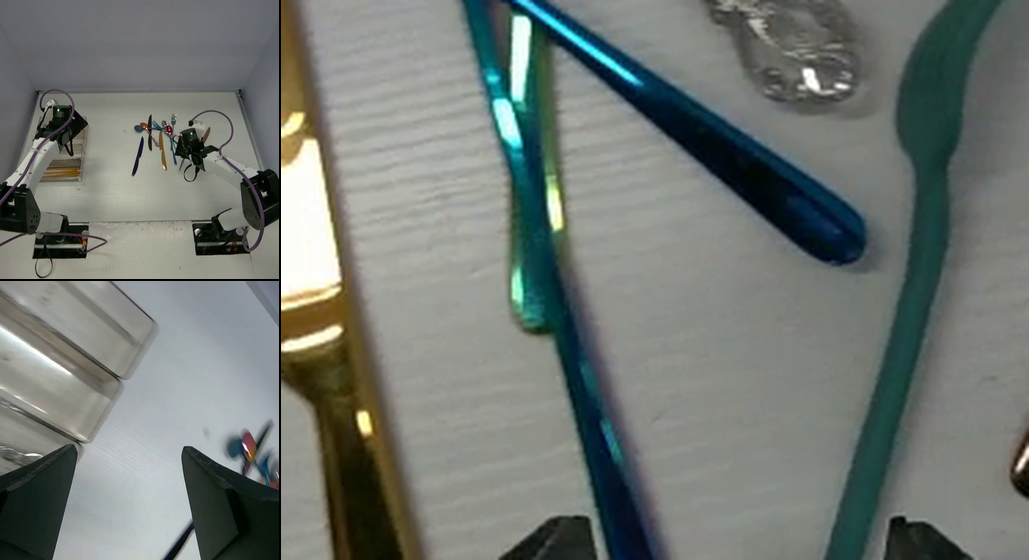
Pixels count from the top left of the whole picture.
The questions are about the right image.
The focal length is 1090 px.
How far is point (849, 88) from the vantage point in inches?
7.81

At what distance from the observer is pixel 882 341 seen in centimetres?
19.7

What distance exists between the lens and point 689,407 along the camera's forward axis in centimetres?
20.4

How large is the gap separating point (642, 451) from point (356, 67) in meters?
0.093

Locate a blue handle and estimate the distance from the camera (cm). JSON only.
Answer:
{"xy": [601, 451], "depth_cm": 20.4}

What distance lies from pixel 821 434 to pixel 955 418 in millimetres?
25

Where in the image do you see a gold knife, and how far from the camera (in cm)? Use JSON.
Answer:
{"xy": [290, 259], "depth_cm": 21.9}

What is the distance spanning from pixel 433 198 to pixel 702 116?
5.5 centimetres

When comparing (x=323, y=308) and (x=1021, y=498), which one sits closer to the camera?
(x=1021, y=498)

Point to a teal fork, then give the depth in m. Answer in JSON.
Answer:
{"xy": [893, 374], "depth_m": 0.194}

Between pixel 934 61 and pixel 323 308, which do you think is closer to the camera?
pixel 934 61

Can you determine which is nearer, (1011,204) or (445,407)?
(1011,204)

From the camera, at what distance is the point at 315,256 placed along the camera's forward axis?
21.8 cm

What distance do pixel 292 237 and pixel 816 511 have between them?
115 millimetres

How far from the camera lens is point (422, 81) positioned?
0.217 meters

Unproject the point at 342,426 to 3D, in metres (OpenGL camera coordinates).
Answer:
(-0.061, -0.029, -0.216)

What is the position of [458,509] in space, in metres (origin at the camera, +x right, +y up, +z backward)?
(-0.038, -0.045, -0.213)

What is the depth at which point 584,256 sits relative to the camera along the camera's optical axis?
20.9cm

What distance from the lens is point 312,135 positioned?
0.717ft

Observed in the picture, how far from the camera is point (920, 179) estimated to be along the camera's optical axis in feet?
0.636
